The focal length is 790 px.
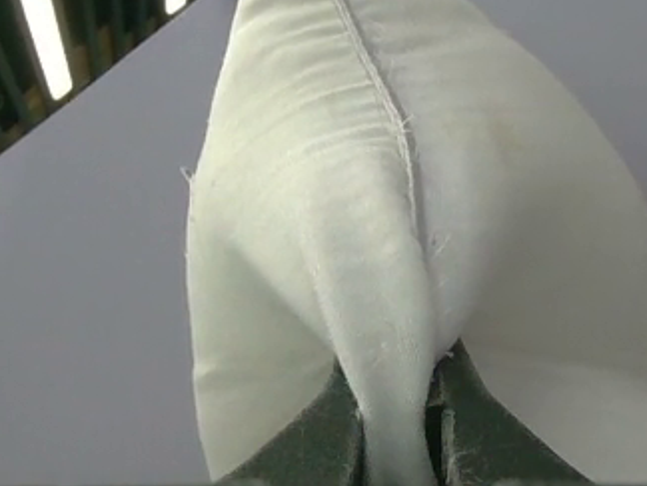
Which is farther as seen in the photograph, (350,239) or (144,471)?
(144,471)

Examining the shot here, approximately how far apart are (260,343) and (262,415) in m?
0.015

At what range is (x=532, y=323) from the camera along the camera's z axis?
15.2 cm

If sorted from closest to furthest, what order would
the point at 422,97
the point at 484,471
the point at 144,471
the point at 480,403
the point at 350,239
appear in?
the point at 484,471 → the point at 480,403 → the point at 350,239 → the point at 422,97 → the point at 144,471

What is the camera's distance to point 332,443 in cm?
8.9

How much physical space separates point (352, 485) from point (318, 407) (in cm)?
2.5

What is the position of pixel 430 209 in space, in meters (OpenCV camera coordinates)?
(0.019, -0.006, 0.138)

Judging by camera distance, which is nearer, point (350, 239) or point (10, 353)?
point (350, 239)

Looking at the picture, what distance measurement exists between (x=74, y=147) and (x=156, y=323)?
0.230 metres

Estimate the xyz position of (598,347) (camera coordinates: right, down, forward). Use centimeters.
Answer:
(5.7, 2.1, 15.6)

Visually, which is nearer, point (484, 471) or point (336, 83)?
point (484, 471)

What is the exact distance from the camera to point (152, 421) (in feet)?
2.913

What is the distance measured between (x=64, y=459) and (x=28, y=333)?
14.3 cm

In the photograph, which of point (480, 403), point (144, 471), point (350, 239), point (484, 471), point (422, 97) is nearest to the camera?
point (484, 471)

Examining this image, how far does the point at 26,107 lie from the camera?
3.604m

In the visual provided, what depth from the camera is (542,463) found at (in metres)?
0.081

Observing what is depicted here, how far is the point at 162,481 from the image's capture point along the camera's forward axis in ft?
2.874

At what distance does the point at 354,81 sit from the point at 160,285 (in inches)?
31.12

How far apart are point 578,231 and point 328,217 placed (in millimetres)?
55

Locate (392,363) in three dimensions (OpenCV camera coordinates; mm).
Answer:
(10, 18, 117)

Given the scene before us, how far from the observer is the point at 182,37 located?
3.261ft

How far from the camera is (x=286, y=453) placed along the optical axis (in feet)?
0.283

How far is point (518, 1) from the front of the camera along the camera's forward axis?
774 millimetres
